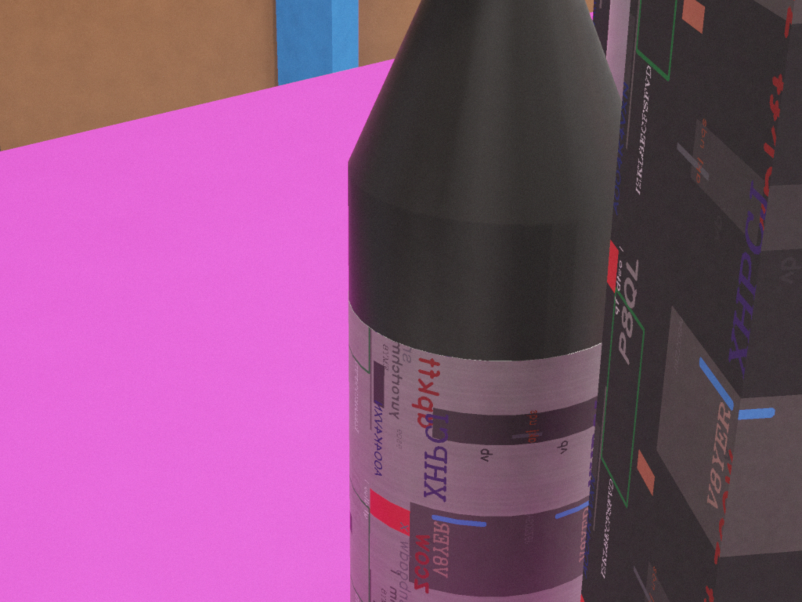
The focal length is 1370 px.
distance pixel <424, 292> and pixel <798, 188>
Report lengths in cm.

17.7 centimetres

depth of pixel <575, 563>
Report lengths in cm.

36.4 centimetres

Would you say pixel <348, 139> or pixel <569, 417> is farther from the camera?

Pixel <348, 139>

